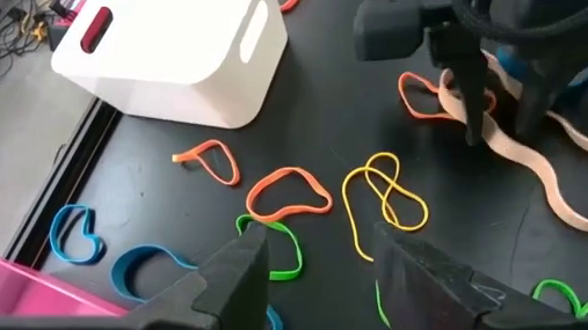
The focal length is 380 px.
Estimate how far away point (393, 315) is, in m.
0.087
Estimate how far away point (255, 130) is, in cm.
34.2
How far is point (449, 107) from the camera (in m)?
0.281
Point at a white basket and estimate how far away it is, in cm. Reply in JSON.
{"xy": [207, 71], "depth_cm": 27.5}
